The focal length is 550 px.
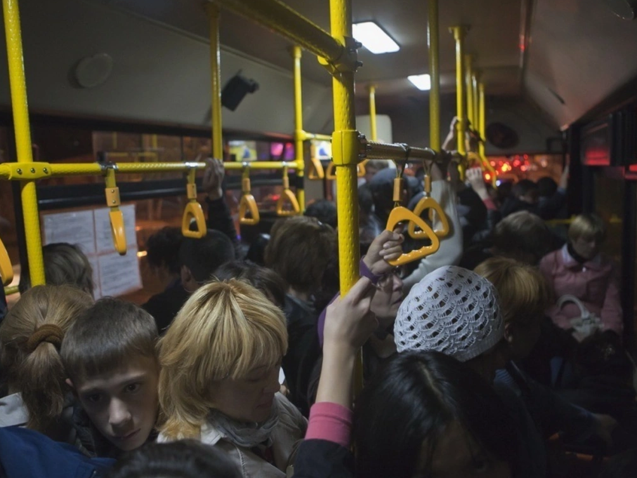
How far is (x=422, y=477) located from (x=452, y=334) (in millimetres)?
363

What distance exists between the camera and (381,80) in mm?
4982

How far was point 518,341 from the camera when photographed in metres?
1.64

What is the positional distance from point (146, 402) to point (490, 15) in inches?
110

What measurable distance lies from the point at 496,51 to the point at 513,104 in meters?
4.12

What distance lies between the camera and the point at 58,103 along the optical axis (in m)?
2.52

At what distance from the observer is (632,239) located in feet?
11.1

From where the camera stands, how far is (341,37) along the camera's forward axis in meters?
1.13

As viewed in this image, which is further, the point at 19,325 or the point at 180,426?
the point at 19,325

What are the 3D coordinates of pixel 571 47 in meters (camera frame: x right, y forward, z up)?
(1.40, 3.09, 1.06)

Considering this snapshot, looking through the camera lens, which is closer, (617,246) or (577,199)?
(617,246)

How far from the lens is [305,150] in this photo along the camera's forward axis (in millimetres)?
5167

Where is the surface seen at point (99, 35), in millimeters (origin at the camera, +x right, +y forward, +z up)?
(-1018, 2520, 946)

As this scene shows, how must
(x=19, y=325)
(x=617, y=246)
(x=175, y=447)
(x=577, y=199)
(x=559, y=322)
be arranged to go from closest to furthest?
(x=175, y=447), (x=19, y=325), (x=559, y=322), (x=617, y=246), (x=577, y=199)

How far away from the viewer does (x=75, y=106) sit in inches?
103

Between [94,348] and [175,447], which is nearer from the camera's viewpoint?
[175,447]

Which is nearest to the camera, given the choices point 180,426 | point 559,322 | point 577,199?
point 180,426

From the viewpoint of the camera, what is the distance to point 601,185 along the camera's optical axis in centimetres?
483

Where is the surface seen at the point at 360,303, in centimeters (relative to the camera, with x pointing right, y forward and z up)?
(8, 105, -12)

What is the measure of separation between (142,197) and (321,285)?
4.72 feet

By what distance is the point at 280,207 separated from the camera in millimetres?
3663

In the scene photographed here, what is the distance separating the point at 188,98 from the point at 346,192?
2494 millimetres

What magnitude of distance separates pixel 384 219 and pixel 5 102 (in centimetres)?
193
